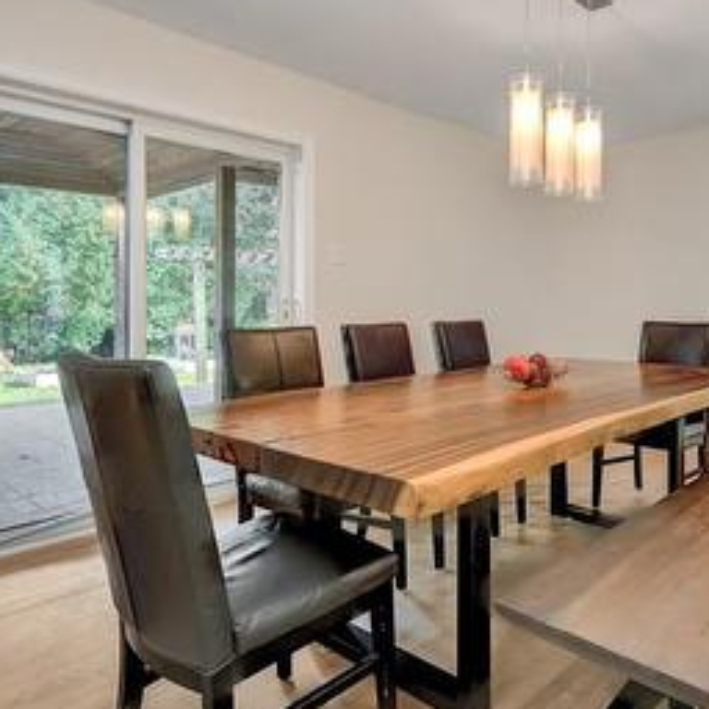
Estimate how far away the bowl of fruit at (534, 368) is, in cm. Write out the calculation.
Edges: (503, 370), (567, 366)
Physical size ~ 23.8 cm
Apparent size = sqrt((567 - 503)**2 + (370 - 366)**2) = 64 px
Focal length ~ 610 px
Depth = focal length * physical size / apparent size = 610 * 23.8 / 64 = 226.8 cm
